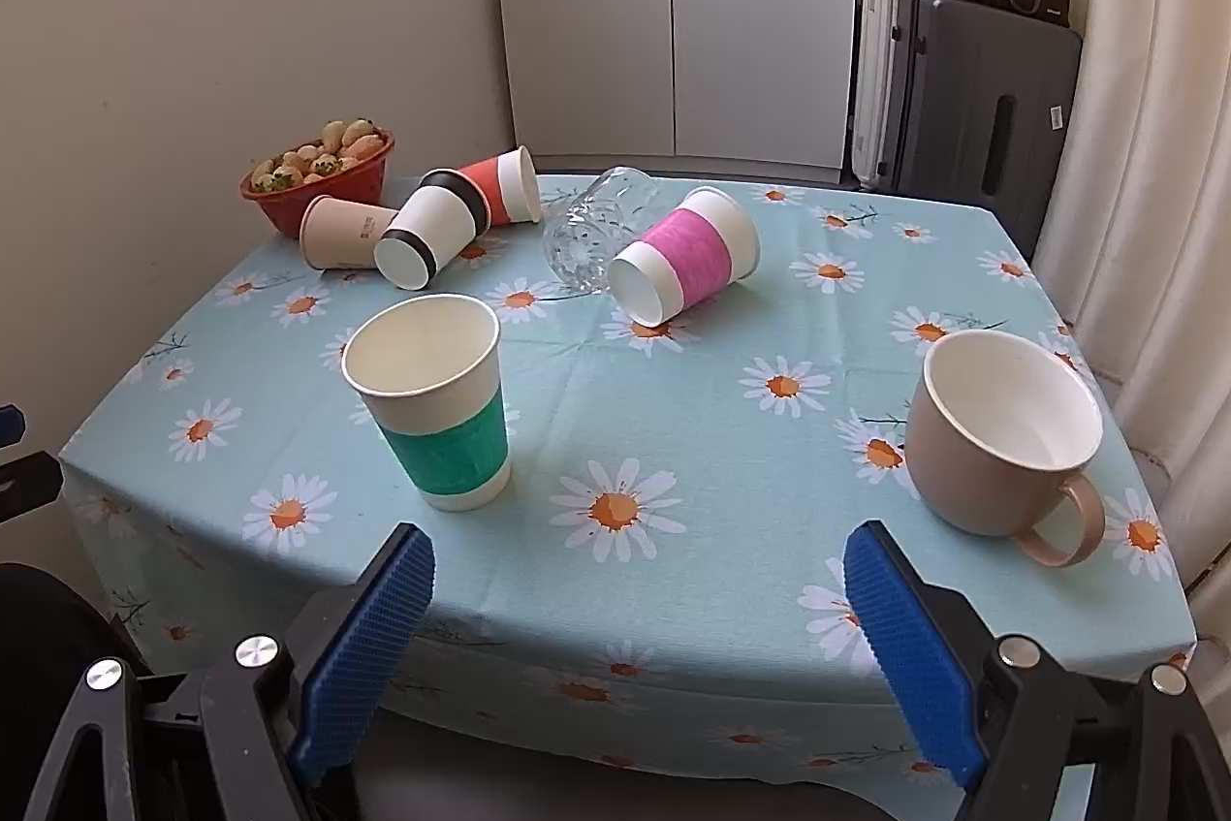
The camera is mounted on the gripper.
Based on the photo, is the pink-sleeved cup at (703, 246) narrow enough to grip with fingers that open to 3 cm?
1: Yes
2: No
2: No

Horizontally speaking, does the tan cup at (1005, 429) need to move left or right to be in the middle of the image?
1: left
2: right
1: left

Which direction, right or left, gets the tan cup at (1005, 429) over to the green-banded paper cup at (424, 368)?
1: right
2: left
2: left

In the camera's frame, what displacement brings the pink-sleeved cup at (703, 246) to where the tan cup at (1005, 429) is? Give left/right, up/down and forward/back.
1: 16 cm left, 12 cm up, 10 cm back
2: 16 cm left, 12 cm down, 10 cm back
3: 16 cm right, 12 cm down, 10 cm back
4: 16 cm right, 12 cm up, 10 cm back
3: 16 cm right, 12 cm down, 10 cm back

